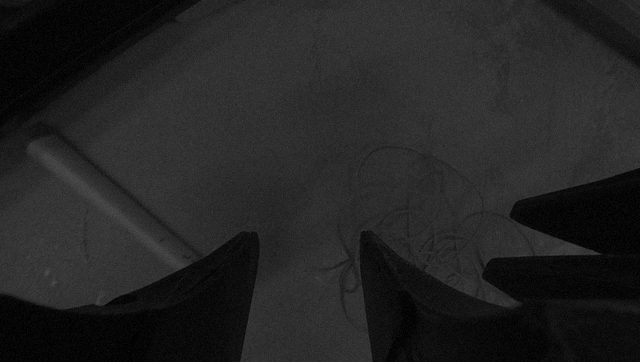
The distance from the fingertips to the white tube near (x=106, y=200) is 95 millimetres.
